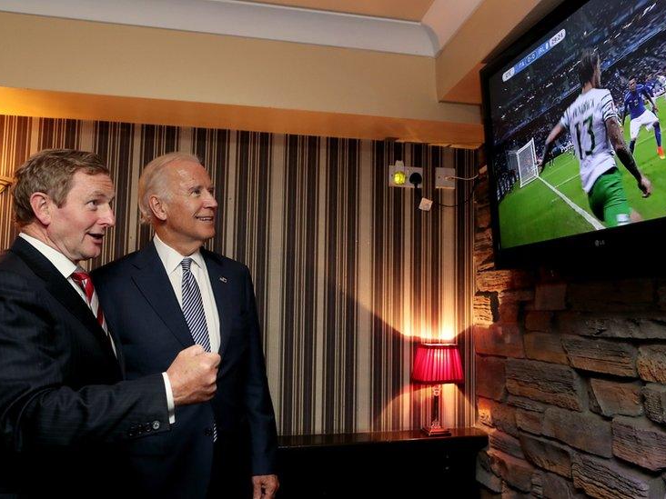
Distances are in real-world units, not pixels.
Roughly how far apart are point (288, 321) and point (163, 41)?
1487 mm

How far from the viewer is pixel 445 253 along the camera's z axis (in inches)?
134

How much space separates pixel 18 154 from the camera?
3056mm

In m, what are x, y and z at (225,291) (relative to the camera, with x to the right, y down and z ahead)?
(-0.40, 0.16, 2.29)

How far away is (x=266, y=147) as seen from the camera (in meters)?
3.26

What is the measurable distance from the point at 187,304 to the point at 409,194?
1626 mm

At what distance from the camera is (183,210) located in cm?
222

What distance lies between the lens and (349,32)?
2925 millimetres

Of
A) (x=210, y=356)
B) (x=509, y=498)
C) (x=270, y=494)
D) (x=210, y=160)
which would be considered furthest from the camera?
(x=210, y=160)

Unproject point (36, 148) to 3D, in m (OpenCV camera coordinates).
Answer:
(-1.46, -0.50, 3.06)

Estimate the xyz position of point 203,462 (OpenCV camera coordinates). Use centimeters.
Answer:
(-43, 71, 203)

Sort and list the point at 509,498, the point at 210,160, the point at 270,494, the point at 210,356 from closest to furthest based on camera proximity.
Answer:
the point at 210,356
the point at 270,494
the point at 509,498
the point at 210,160

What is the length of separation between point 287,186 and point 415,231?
0.75 m

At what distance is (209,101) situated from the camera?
2780 mm

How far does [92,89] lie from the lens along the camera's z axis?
2.69 metres

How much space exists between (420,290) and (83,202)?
81.8 inches

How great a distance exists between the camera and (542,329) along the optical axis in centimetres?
252

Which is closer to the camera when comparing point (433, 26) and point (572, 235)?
point (572, 235)

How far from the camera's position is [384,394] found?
127 inches

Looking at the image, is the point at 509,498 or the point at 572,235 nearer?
the point at 572,235

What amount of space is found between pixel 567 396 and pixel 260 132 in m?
2.01

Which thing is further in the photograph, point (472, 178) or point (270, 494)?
point (472, 178)

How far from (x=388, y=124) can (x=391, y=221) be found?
56cm
